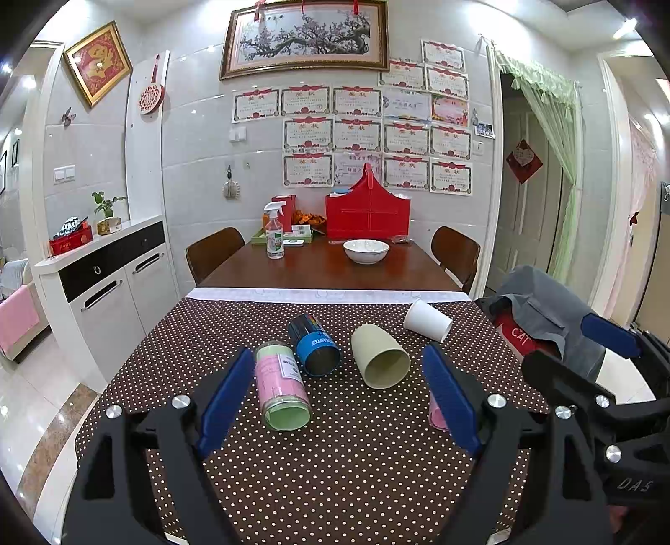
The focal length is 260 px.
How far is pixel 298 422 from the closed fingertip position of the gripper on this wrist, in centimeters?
24.3

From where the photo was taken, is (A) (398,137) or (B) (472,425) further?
(A) (398,137)

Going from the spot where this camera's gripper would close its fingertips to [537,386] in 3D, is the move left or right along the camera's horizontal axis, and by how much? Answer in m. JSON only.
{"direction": "right", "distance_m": 0.091}

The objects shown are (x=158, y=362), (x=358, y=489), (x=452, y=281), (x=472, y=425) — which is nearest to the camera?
(x=472, y=425)

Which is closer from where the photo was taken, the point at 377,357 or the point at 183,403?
the point at 183,403

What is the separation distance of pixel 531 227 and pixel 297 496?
8.245 feet

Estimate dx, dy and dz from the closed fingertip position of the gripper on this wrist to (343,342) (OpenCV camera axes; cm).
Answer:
(1.4, 8.8, 37.4)

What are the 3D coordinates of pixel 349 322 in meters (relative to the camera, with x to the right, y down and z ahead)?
(0.027, 0.092, 0.571)

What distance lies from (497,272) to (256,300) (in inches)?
98.83

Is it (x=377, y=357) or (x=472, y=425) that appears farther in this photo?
(x=377, y=357)

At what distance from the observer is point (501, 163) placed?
1.25 m

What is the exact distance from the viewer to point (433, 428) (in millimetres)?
307

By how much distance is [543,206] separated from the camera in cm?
163.5

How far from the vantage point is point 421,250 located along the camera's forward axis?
1087 millimetres

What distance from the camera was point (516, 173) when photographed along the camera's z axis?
6.000 ft

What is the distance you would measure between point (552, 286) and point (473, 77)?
1.34 metres

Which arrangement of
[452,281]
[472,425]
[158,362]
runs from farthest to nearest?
[452,281]
[158,362]
[472,425]

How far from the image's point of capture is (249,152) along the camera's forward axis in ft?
4.12

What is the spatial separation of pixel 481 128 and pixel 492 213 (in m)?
0.55

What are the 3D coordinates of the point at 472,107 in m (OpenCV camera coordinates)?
(0.808, -1.027, 1.124)

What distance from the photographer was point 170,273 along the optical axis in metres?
1.47

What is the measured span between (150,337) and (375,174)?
1276mm

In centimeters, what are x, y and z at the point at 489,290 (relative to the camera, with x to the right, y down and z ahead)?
(163.5, 10.3, 241.9)

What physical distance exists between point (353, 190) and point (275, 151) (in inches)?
20.17

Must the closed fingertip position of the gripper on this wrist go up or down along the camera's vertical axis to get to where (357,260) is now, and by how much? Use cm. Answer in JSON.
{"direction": "up", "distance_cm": 10.4}

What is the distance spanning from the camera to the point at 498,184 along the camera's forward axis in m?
1.31

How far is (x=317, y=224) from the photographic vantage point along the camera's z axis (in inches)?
51.21
